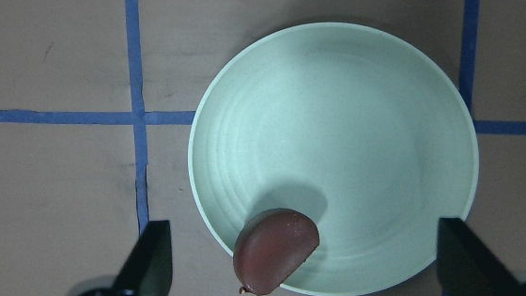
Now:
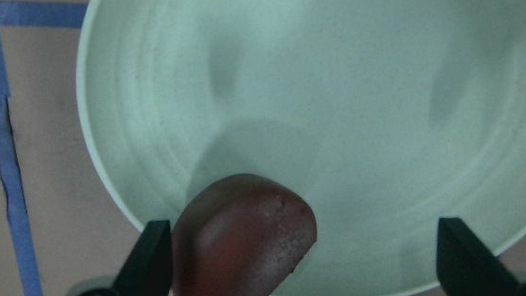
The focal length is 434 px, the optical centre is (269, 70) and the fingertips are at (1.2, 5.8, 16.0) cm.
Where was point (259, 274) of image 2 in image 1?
[282, 262]
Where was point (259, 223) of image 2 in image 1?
[281, 230]
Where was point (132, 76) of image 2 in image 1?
[214, 149]
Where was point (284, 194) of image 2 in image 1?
[300, 217]
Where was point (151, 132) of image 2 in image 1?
[224, 182]
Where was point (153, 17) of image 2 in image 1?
[225, 116]
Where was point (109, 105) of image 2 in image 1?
[202, 165]
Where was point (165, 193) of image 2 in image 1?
[232, 220]
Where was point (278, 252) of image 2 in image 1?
[296, 251]
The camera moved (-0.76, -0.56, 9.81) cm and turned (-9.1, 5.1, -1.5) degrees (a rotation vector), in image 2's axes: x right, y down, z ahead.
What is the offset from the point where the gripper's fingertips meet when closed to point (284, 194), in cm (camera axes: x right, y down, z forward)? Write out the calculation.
In image 1: (300, 217)
Lens distortion: small
Corrected for the turn = (300, 217) rotated by (9.1, -5.1, 1.5) degrees = (258, 143)
Disparity in y = 143 − 194 = -51 px
Pixels from centre = 143 − 70 = 73 px
Depth = (focal length × move down − pixels from centre × move ahead) / disparity = (434 × (-0.56) − 73 × 9.81) / (-51) = (-243.04 − 716.13) / (-51) = -959.17 / (-51) = 18.8 cm
Right of the camera = (x − centre x) × depth / focal length = (284 − 269) × 18.8 / 434 = 0.6 cm
Down from the camera = (y − centre y) × depth / focal length = (194 − 70) × 18.8 / 434 = 5.4 cm
Offset = (right, down, depth) − fingertips = (0.6, 5.4, 18.8) − (1.2, 5.8, 16.0) = (-0.6, -0.4, 2.8) cm
Between the fingers? no
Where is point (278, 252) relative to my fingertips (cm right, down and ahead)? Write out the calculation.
In image 1: (296, 251)
Lens distortion: small
Corrected for the turn = (296, 251) rotated by (9.1, -5.1, 1.5) degrees = (253, 174)
Disparity in y = 174 − 252 = -78 px
Pixels from centre = 174 − 70 = 104 px
Depth = (focal length × move down − pixels from centre × move ahead) / disparity = (434 × (-0.56) − 104 × 9.81) / (-78) = (-243.04 − 1020.24) / (-78) = -1263.28 / (-78) = 16.2 cm
Right of the camera = (x − centre x) × depth / focal length = (278 − 269) × 16.2 / 434 = 0.3 cm
Down from the camera = (y − centre y) × depth / focal length = (252 − 70) × 16.2 / 434 = 6.8 cm
Offset = (right, down, depth) − fingertips = (0.3, 6.8, 16.2) − (1.2, 5.8, 16.0) = (-0.9, 1.0, 0.2) cm
Between the fingers? yes
